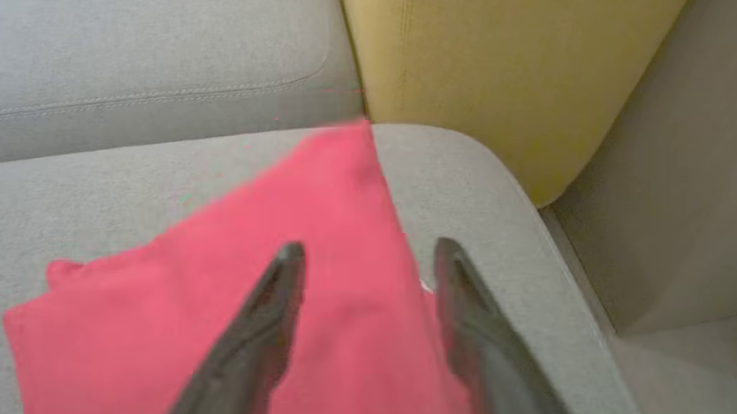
[request] Looking at this photo, what's the depth of point (38, 131)? Use a full sentence.
[reply] In this image, the depth of point (38, 131) is roughly 441 mm.
[request] Okay, point (180, 157) versus point (407, 122): which one's closer to the camera? Use a full sentence.
[reply] Measured from the camera, the closer of point (180, 157) and point (407, 122) is point (180, 157).
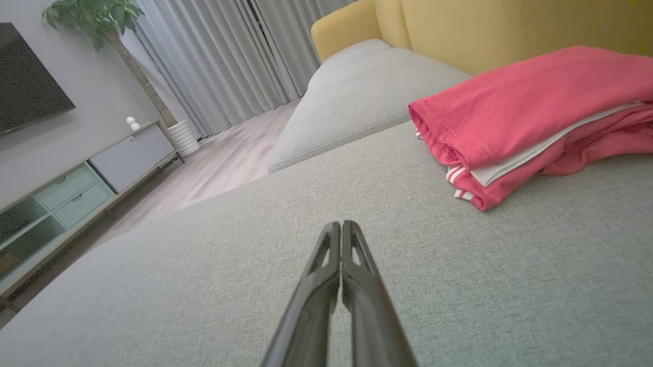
[request] Looking at this photo, what's the depth of point (211, 46)? Use a full sentence.
[reply] In this image, the depth of point (211, 46) is roughly 3559 mm.
[request] Okay, point (460, 238) versus point (45, 279): which one's closer to the camera? Use a full sentence.
[reply] Measured from the camera, the closer of point (460, 238) and point (45, 279) is point (460, 238).
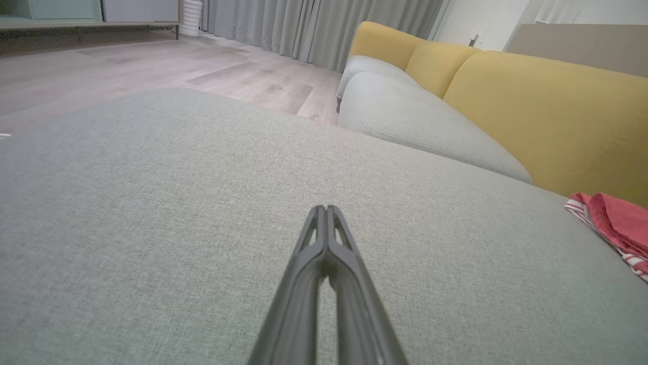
[request] Looking at this photo, what's the depth of point (233, 78)? Use a full sentence.
[reply] In this image, the depth of point (233, 78) is roughly 1835 mm.
[request] Okay, point (498, 320) versus point (546, 280): which one's closer to the camera? Use a full sentence.
[reply] Measured from the camera, the closer of point (498, 320) and point (546, 280) is point (498, 320).
